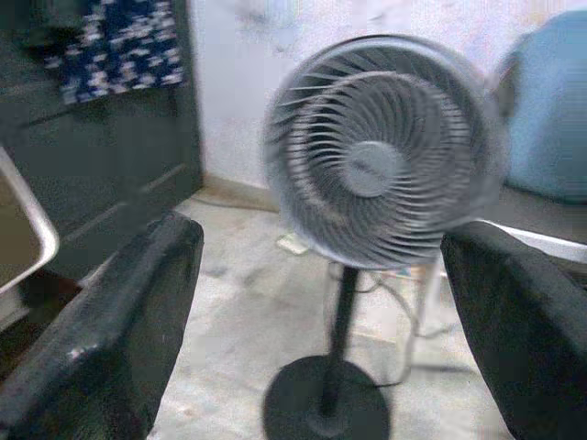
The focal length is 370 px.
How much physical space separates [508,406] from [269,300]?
41.10 inches

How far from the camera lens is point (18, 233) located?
433mm

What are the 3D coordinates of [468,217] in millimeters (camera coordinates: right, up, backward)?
(182, -1, -387)

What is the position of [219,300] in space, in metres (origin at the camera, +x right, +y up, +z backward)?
(-0.214, -0.242, -1.082)

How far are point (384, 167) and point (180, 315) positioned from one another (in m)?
0.339

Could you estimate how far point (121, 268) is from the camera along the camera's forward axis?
6.8 cm

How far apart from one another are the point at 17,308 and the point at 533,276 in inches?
23.32

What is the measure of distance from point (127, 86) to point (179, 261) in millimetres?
1118

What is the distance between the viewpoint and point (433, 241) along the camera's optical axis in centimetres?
40.5

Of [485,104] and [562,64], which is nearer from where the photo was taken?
[485,104]

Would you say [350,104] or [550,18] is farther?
[550,18]

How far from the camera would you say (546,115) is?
2.910 ft

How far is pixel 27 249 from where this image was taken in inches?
17.41

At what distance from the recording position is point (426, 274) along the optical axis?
3.907 ft

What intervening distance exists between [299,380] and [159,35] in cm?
100.0

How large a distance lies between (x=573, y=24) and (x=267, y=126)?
888mm

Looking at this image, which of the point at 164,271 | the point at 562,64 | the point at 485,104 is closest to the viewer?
the point at 164,271

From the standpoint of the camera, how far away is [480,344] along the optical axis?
8.3 centimetres

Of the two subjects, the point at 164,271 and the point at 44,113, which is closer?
the point at 164,271

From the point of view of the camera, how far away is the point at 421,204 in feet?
1.308

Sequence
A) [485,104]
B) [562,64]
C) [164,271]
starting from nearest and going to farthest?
[164,271] → [485,104] → [562,64]

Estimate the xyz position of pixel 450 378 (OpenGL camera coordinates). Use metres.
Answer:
(0.384, -0.393, -0.908)

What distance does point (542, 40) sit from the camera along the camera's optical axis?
0.897 m
